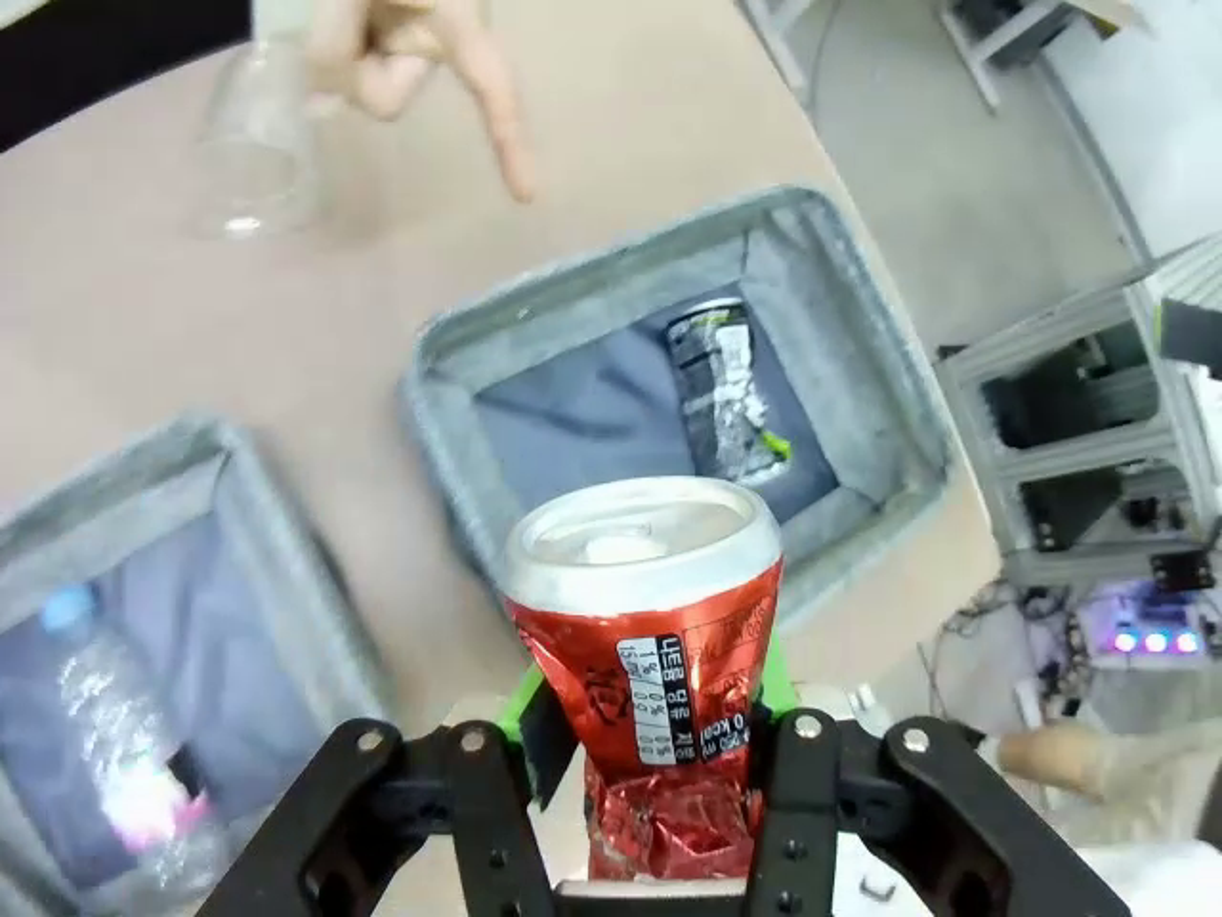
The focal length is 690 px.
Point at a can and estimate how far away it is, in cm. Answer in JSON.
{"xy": [638, 583], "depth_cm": 9.6}
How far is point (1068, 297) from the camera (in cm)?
202.8
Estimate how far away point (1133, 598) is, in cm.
172.0
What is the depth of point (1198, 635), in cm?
139.3
